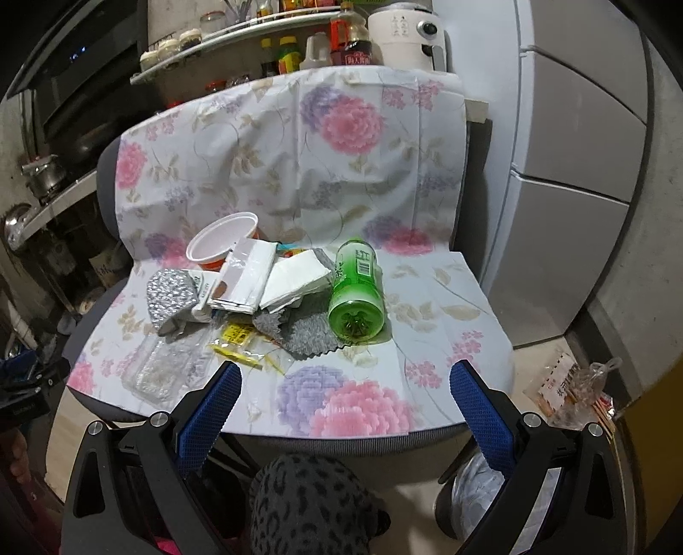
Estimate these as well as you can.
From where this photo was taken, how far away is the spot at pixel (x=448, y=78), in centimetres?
About 34 cm
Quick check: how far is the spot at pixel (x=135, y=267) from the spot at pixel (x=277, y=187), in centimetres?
About 43 cm
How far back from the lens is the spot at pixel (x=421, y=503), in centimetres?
About 49 cm
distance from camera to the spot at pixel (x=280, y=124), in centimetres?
About 39 cm
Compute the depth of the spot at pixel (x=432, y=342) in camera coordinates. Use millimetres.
About 319 mm
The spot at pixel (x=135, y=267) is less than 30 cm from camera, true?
Nope
